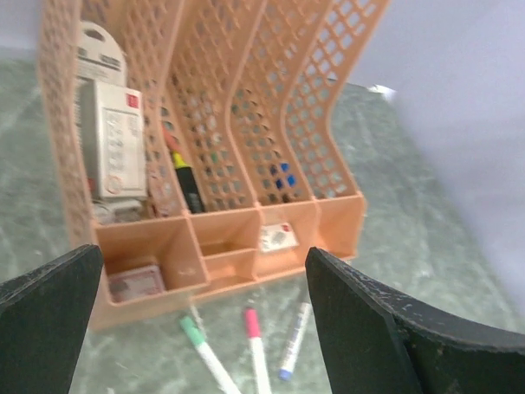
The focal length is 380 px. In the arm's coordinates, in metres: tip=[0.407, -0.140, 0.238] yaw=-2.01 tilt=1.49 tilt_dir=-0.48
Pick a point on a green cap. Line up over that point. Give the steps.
Green cap: pixel (191, 329)
Where the gripper would land: (97, 363)
Error right in the picture ≈ 0.083 m
Error up in the picture ≈ 0.038 m
Picture right, in the arm's axes = (cos(yaw), sin(yaw)) = (cos(-2.01), sin(-2.01)) = (-0.425, -0.905)
Picture up, in the arm's axes = (-sin(yaw), cos(yaw)) = (0.905, -0.425)
Move = error right · picture right + error up · picture up = 0.083 · (-0.425, -0.905) + 0.038 · (0.905, -0.425) = (-0.001, -0.091) m
Target = tip + move = (0.407, -0.140) + (-0.001, -0.091) = (0.406, -0.231) m
Length of the move = √((-0.001)² + (-0.091)²) = 0.091 m
Lined up before the move (within 0.02 m)? 0.091 ≥ 0.02, so no
